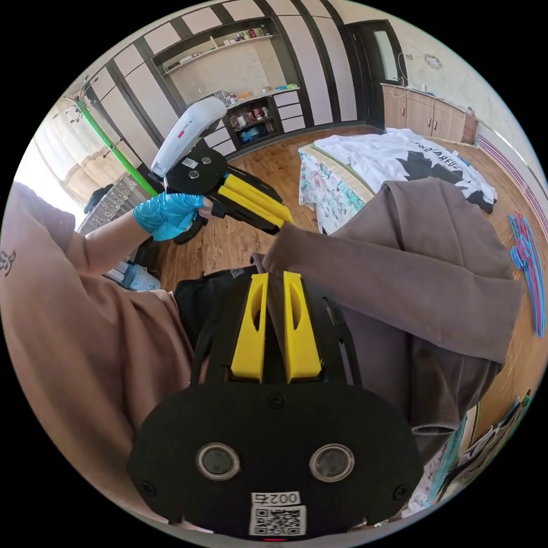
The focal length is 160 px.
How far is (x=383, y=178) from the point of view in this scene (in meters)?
0.34

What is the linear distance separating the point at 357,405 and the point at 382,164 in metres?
0.60

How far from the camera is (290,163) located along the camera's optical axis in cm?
163.7

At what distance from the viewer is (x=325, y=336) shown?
0.07 m

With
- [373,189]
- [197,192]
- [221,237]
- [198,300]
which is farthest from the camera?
[221,237]

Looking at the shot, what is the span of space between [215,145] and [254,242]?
7.374 ft

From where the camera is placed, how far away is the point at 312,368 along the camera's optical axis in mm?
61

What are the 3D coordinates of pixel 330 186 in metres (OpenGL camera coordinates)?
(0.190, 0.319, -0.487)

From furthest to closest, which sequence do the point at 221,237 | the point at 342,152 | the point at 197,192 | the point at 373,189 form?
the point at 221,237 → the point at 342,152 → the point at 373,189 → the point at 197,192

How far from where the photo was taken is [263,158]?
191.6cm

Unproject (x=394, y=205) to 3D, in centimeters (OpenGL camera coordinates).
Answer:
(26.5, 16.2, -27.9)

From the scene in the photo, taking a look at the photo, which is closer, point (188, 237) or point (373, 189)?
point (373, 189)

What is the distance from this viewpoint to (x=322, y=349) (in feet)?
0.22

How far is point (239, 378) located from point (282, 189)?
1.63 m

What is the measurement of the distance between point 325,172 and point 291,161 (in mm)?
1584

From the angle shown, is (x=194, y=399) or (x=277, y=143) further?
(x=277, y=143)

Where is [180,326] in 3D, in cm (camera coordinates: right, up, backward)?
(-13.5, -6.8, -19.6)

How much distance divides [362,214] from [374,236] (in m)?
0.08

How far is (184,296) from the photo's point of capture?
0.736 ft

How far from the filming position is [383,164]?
361 mm

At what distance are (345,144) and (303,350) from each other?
2.530ft

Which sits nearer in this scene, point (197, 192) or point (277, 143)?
point (197, 192)

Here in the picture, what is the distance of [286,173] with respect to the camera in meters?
1.54
